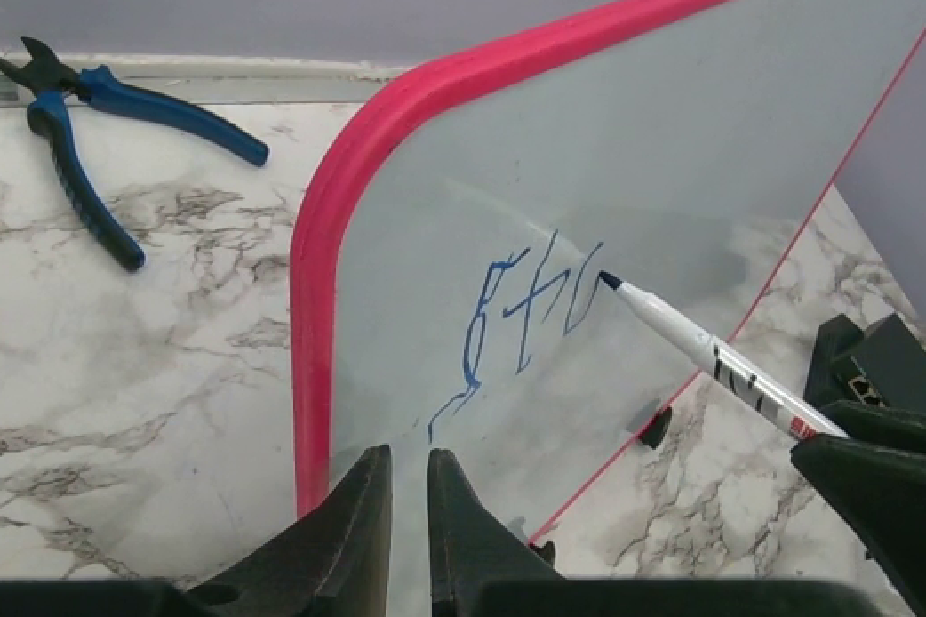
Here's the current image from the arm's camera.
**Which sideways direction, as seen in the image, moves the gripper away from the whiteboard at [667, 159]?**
left

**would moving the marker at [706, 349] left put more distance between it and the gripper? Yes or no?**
no

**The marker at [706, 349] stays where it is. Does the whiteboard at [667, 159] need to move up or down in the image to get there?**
down

